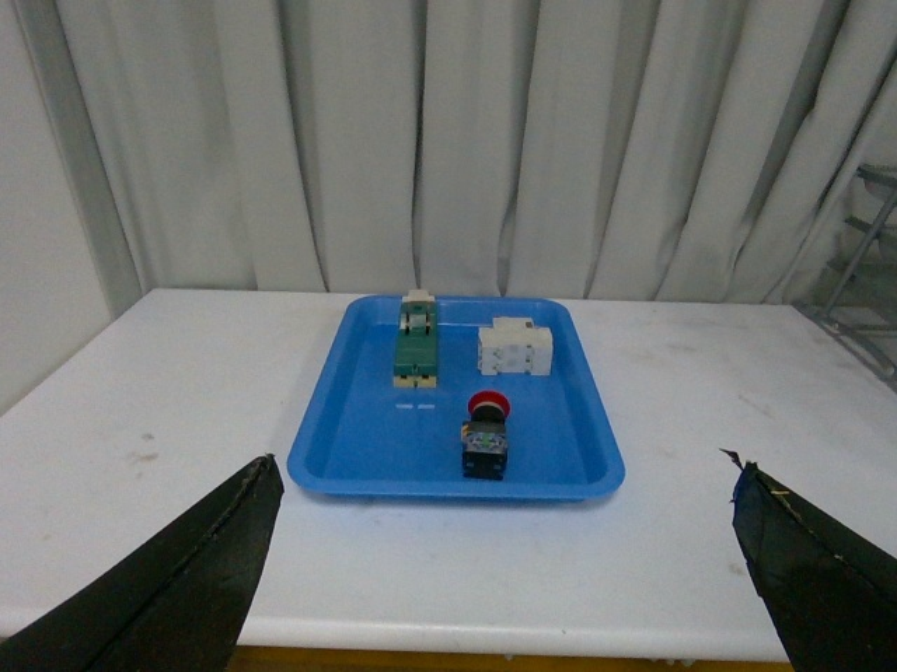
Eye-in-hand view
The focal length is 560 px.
Input: To get my fingers lined up with the blue tray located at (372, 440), which way and how far do I move sideways?
Output: 76 mm to the left.
Input: How far in the gripper's pointing direction does the blue tray lie beyond the fingertips?
Output: 314 mm.
